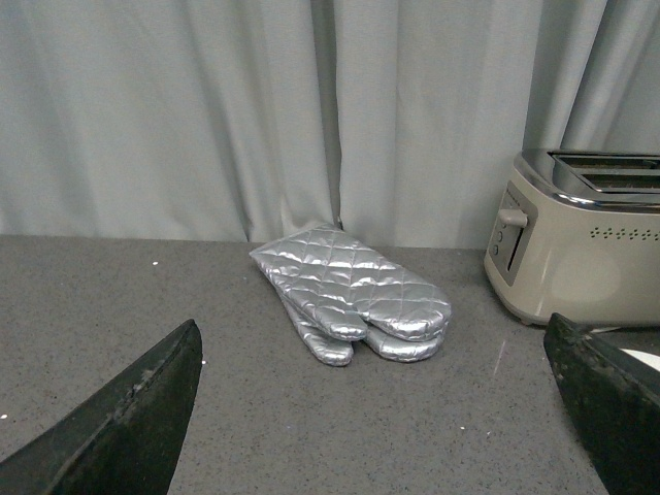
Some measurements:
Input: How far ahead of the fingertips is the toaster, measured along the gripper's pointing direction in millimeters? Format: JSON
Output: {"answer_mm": 315}
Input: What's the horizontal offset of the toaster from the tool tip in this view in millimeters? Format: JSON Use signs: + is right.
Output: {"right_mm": 262}
